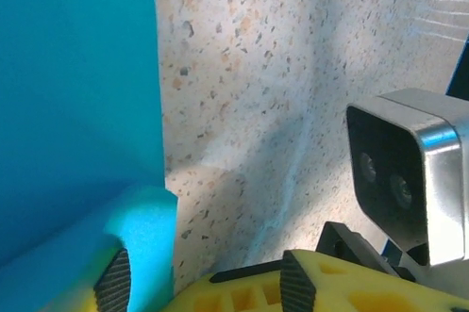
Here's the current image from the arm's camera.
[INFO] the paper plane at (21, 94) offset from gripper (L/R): left 1.2 inches
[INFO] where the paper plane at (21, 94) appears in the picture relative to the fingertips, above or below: above
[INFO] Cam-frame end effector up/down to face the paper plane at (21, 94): up
